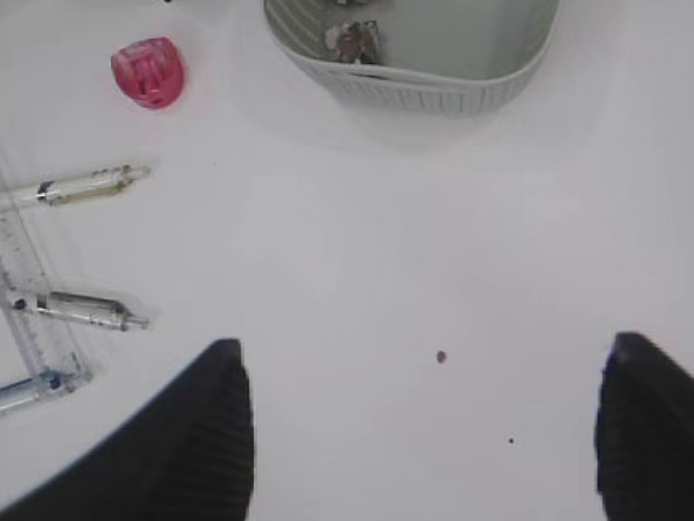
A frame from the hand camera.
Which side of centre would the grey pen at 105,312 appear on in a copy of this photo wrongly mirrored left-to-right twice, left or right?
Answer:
left
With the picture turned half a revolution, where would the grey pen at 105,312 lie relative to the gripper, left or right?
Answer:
right
